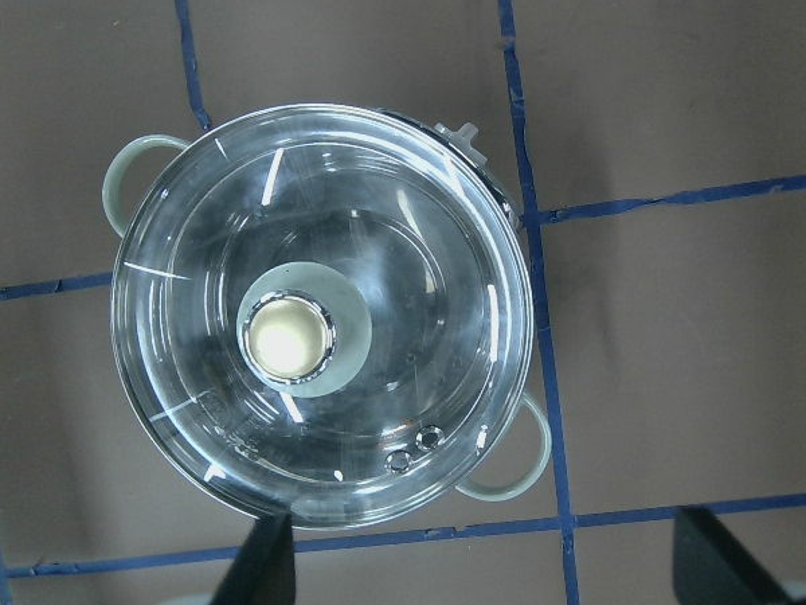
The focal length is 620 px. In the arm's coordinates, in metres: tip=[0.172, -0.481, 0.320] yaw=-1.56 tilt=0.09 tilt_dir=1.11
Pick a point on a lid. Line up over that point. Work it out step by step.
Lid: at (405, 245)
Going straight down, the gripper lands at: (483, 384)
Error right in the picture ~ -0.045 m
Error up in the picture ~ 0.079 m
Picture right, in the arm's axes = (cos(yaw), sin(yaw)) = (cos(-1.56), sin(-1.56)) = (0.011, -1.000)
Picture up, in the arm's axes = (-sin(yaw), cos(yaw)) = (1.000, 0.011)
Move = error right * picture right + error up * picture up = -0.045 * (0.011, -1.000) + 0.079 * (1.000, 0.011) = (0.079, 0.046) m
New position = tip + move = (0.172, -0.481) + (0.079, 0.046) = (0.251, -0.435) m
Distance to move = sqrt(0.079**2 + 0.046**2) = 0.091 m
Lined up to begin with (within 0.02 m)? 0.091 >= 0.02, so no
